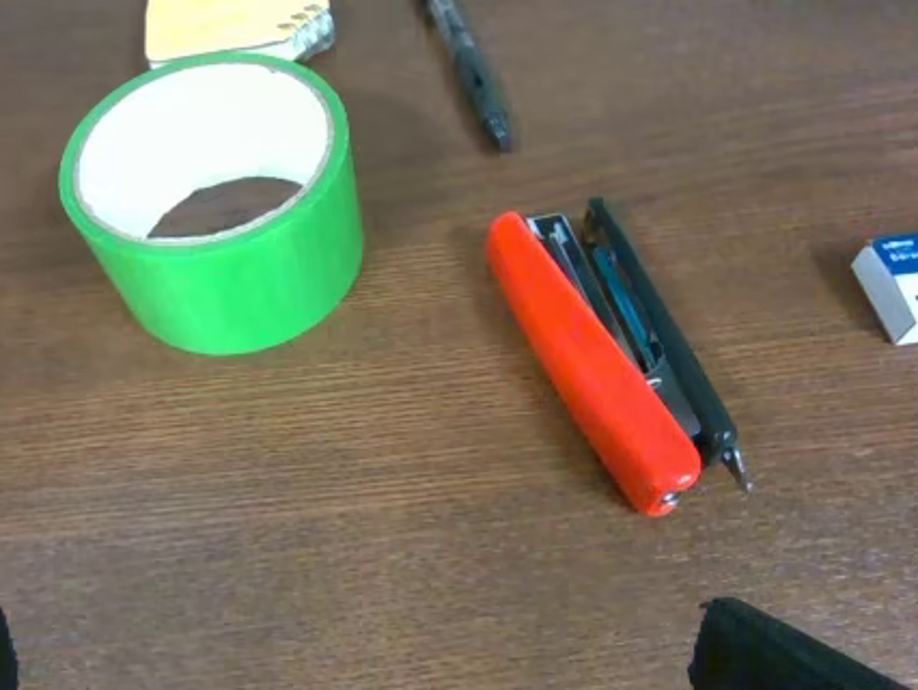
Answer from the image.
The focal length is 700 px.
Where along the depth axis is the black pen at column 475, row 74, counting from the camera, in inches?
11.1 in

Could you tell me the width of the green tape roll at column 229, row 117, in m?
0.080 m

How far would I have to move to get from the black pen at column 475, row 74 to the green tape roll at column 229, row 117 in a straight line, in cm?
10.3 cm

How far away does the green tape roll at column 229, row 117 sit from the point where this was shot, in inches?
9.7 in

